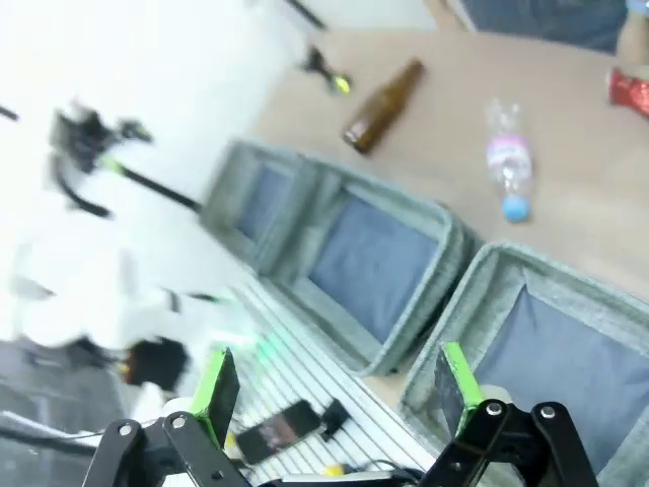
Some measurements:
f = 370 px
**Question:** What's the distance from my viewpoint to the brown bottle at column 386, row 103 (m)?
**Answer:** Maybe 0.584 m.

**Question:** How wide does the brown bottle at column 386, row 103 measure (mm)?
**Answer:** I'd say 54 mm.

